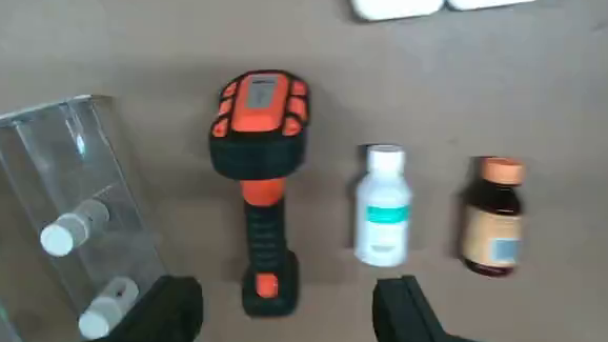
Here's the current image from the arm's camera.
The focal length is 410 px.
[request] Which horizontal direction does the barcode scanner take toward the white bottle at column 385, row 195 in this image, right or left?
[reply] Right.
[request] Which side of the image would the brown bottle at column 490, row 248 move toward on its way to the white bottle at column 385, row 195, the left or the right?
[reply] Left.
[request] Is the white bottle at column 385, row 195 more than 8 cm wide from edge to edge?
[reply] No.
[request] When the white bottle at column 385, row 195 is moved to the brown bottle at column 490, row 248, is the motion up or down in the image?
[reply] Down.
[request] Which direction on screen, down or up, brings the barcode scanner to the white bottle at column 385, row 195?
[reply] Down.
